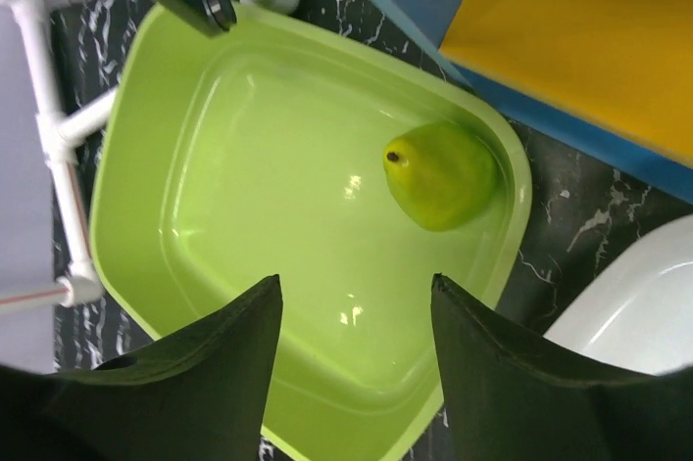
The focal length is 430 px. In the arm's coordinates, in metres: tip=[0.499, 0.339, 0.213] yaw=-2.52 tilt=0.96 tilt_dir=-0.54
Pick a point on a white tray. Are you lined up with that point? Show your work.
White tray: pixel (675, 308)
Going straight down, the gripper lands at: (478, 251)
Error right in the image ≈ 0.119 m
Error up in the image ≈ -0.033 m
Image right, in the arm's axes = (cos(yaw), sin(yaw)) = (cos(-2.52), sin(-2.52)) = (-0.813, -0.582)
Image up, in the arm's axes = (-sin(yaw), cos(yaw)) = (0.582, -0.813)
Move = error right × image right + error up × image up = 0.119 × (-0.813, -0.582) + (-0.033) × (0.582, -0.813) = (-0.116, -0.042) m
Target = tip + move = (0.499, 0.339) + (-0.116, -0.042) = (0.383, 0.297) m
Length of the move = √((-0.116)² + (-0.042)²) = 0.123 m
Lined up (within 0.02 m)? 0.123 ≥ 0.02, so no
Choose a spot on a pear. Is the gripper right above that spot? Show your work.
Pear: pixel (438, 161)
Going straight down, the gripper lands at: (478, 251)
Error right in the image ≈ -0.006 m
Error up in the image ≈ 0.056 m
Image right, in the arm's axes = (cos(yaw), sin(yaw)) = (cos(-2.52), sin(-2.52)) = (-0.813, -0.582)
Image up, in the arm's axes = (-sin(yaw), cos(yaw)) = (0.582, -0.813)
Move = error right × image right + error up × image up = -0.006 × (-0.813, -0.582) + 0.056 × (0.582, -0.813) = (0.037, -0.042) m
Target = tip + move = (0.499, 0.339) + (0.037, -0.042) = (0.536, 0.297) m
Length of the move = √(0.037² + (-0.042)²) = 0.056 m
Lined up (within 0.02 m)? 0.056 ≥ 0.02, so no
